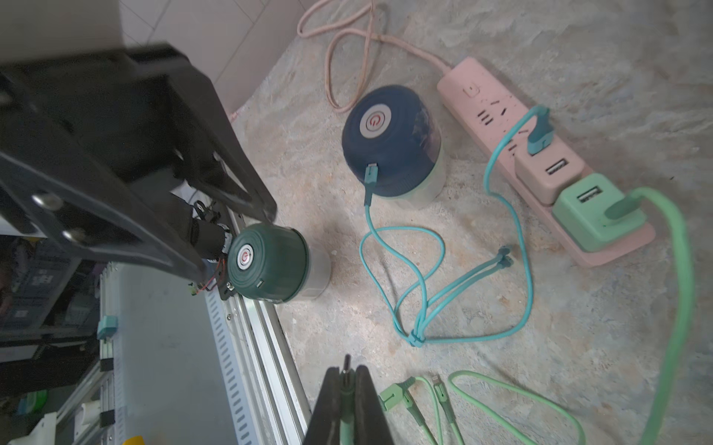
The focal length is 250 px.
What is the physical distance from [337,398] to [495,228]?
0.799ft

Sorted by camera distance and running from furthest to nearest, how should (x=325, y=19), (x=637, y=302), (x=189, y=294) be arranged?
(x=189, y=294), (x=325, y=19), (x=637, y=302)

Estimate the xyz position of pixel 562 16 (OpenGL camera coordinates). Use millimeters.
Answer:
(229, 217, -264)

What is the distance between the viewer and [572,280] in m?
0.217

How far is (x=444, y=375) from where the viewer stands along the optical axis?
25.2cm

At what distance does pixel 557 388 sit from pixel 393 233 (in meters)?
0.198

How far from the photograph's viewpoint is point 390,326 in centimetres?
29.1

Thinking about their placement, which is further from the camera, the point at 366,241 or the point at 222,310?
the point at 222,310

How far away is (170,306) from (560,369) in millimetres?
658

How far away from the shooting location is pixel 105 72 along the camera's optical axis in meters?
0.112

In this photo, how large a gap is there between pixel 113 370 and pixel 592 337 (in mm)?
923

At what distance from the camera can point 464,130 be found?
0.293 m

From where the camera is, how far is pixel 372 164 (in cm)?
21.4

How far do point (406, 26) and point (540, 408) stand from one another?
461mm

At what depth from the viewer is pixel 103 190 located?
10.3 cm

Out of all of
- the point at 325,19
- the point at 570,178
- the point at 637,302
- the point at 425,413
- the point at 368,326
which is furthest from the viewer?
the point at 325,19

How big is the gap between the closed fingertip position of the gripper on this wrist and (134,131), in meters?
0.156

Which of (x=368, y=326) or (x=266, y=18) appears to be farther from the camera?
(x=266, y=18)

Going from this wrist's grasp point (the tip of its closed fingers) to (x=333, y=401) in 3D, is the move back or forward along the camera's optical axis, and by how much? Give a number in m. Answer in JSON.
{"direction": "back", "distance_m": 0.021}

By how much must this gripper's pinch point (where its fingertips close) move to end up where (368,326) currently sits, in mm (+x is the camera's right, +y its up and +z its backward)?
(28, -52, -210)

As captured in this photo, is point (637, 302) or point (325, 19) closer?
point (637, 302)

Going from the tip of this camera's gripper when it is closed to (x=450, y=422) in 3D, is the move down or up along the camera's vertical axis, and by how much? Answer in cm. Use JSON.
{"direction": "down", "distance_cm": 11.6}

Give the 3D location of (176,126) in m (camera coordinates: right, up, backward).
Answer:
(-0.097, 0.059, -0.144)

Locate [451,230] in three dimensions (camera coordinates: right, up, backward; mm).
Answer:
(118, 6, -278)

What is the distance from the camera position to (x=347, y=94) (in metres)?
0.406

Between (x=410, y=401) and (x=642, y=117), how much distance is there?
1.056 ft

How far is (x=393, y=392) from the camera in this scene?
0.271 metres
